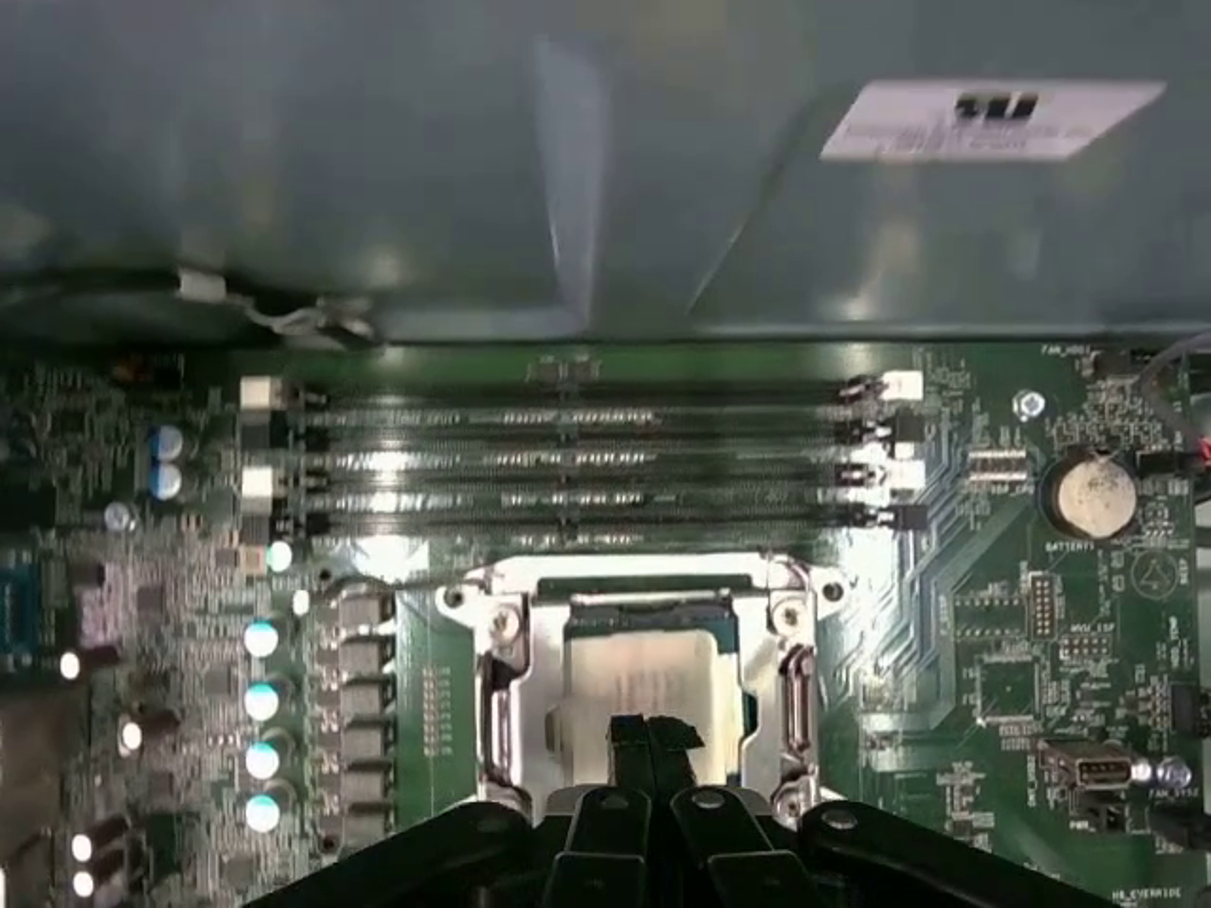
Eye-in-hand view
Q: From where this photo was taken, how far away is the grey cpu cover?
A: 7.2 inches
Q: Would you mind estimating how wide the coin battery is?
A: 0.9 inches
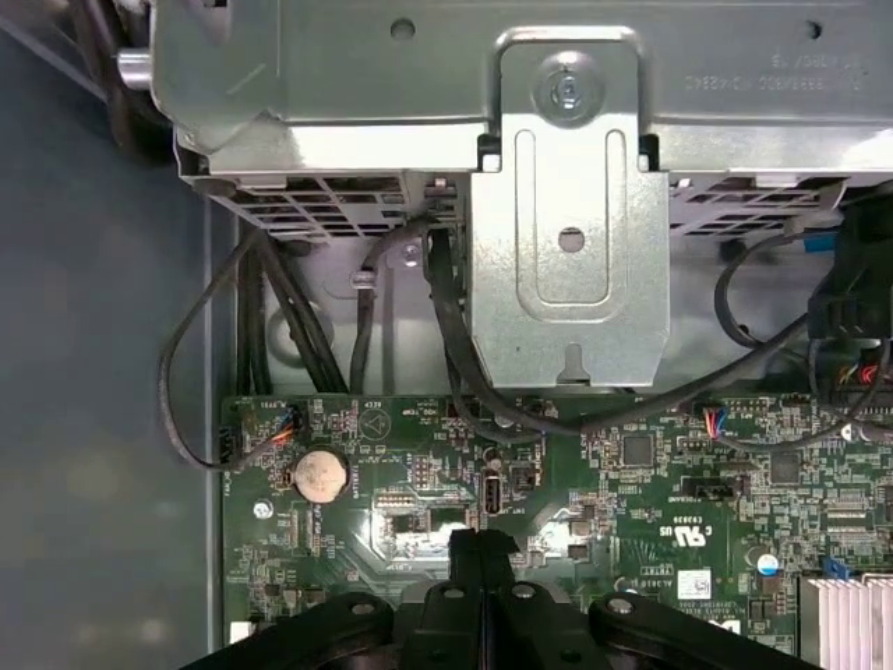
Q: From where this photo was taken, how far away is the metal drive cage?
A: 5.3 inches
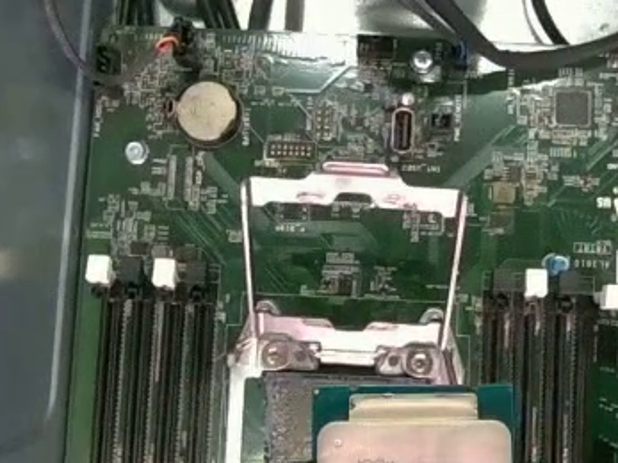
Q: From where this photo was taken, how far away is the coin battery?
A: 9.2 inches
